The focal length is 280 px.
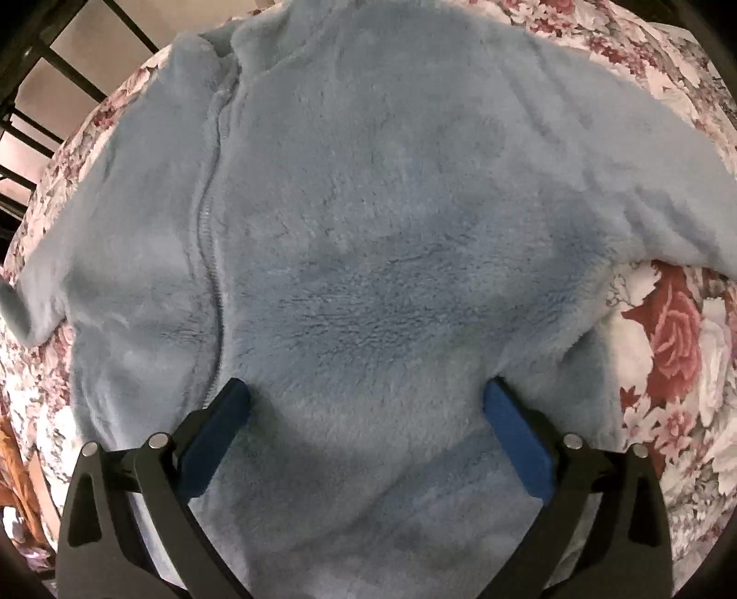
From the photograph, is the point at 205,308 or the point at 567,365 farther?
the point at 205,308

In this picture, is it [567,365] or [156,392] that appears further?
[156,392]

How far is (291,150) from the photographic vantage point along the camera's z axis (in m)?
0.13

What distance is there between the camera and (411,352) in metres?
0.11

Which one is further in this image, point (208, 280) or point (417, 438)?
point (208, 280)

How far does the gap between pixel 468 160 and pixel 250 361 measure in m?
0.14

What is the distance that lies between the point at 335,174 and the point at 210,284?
81 mm

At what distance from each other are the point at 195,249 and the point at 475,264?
13.8 cm

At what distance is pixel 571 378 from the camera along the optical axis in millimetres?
93

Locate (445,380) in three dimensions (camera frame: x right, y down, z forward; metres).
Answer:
(0.033, 0.032, 0.105)

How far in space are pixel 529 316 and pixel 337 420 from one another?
0.09 metres

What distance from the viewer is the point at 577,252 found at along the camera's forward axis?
96 mm

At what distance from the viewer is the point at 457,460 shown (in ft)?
0.32

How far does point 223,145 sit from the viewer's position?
13.8 cm

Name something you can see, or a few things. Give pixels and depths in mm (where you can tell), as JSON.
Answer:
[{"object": "little blue fleece jacket", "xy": [369, 240], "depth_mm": 115}, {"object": "flowered bedspread", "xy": [668, 332]}, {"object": "dark metal bed rail", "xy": [28, 138]}]

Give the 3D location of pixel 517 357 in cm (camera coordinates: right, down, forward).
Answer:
(6.3, 2.3, 10.0)

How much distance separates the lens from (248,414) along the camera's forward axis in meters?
0.11

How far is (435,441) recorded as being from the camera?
10.1 cm
